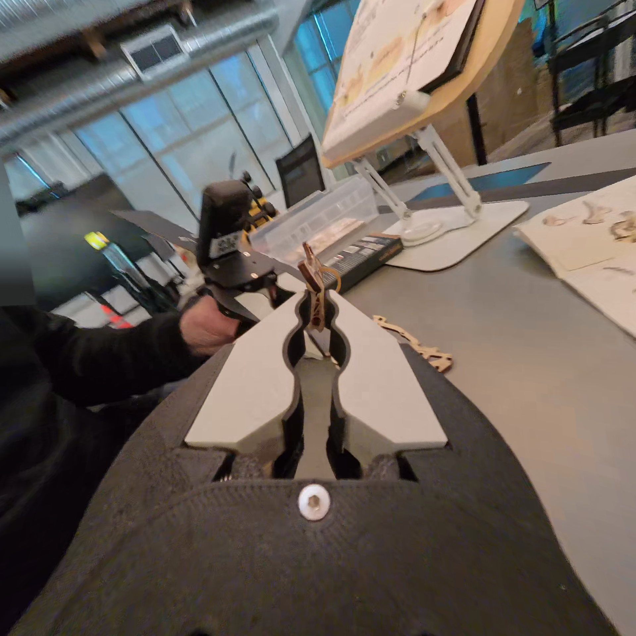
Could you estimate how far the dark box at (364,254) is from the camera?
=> ~0.40 m.
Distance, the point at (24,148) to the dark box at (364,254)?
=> ~5.47 m.
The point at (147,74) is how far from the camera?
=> ~3.41 m.
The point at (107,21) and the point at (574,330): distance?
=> ~5.01 m.
